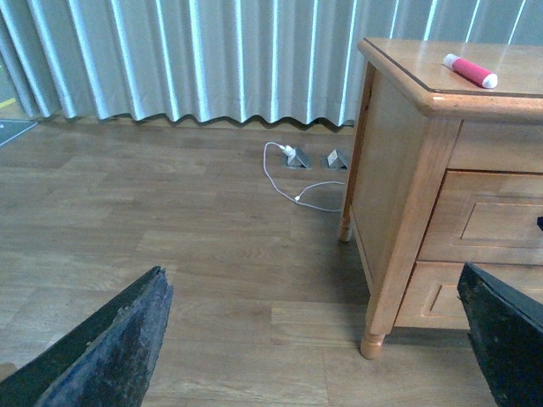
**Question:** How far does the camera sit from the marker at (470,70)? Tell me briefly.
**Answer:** 41.2 cm from the camera.

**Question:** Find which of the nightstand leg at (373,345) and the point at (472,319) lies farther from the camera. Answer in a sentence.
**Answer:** The nightstand leg at (373,345) is the farther one.

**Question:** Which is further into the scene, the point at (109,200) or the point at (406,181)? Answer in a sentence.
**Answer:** The point at (109,200), it's more distant.

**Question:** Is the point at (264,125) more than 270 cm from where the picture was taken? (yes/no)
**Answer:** No

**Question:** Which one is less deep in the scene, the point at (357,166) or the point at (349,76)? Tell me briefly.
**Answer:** The point at (357,166), I think.

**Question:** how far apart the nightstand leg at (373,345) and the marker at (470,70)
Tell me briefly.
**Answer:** Best guess: 48.7 cm.

